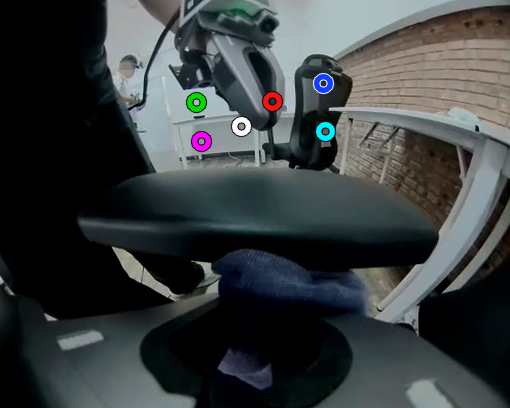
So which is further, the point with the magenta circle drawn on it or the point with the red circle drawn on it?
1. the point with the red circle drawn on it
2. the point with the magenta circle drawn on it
2

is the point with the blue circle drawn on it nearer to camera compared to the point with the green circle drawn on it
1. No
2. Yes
2

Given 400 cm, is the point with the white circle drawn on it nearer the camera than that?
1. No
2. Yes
2

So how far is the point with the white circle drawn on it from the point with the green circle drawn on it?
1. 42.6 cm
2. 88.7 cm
2

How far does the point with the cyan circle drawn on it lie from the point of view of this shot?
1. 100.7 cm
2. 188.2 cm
1

